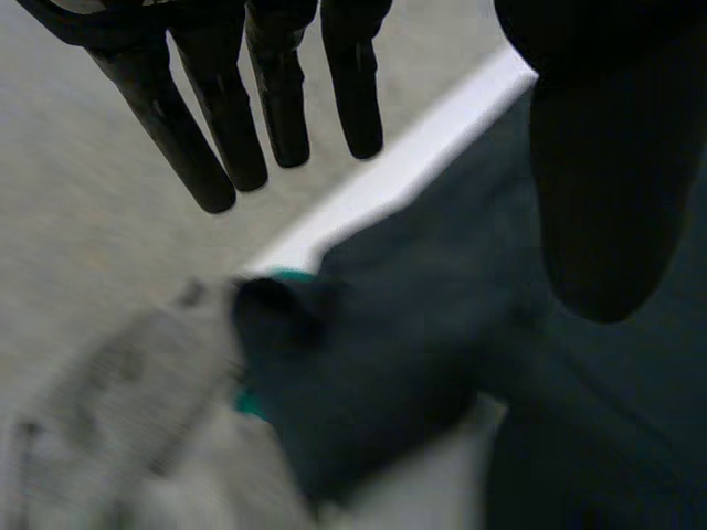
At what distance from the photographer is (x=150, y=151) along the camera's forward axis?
0.595 metres

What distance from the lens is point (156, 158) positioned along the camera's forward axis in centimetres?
59.9

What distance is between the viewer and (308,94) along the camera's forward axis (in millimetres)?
667

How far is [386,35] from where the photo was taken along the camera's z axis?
0.690m

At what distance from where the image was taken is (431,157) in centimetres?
75.1
